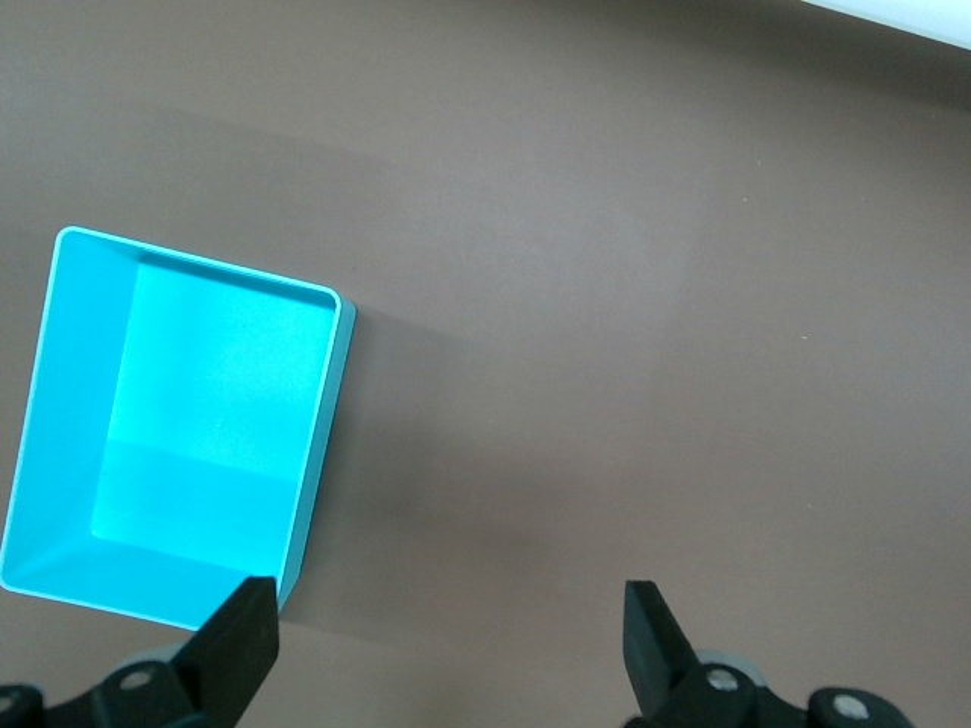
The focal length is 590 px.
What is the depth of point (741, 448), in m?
0.606
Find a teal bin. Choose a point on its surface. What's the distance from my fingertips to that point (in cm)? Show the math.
Where the fingertips would meet: at (453, 592), depth: about 16.4 cm
Teal bin: at (187, 382), depth: about 59.5 cm
Ahead = object depth - fingertip depth = 59.5 - 16.4 = 43.1 cm
Right of the fingertips: about -29.8 cm
Down from the fingertips: about -5.0 cm
Distance = sqrt(ahead^2 + right^2 + down^2) = sqrt(43.1^2 + (-29.8)^2 + (-5.0)^2) = 52.6 cm
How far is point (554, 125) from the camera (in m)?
0.576
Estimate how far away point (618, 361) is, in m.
0.598
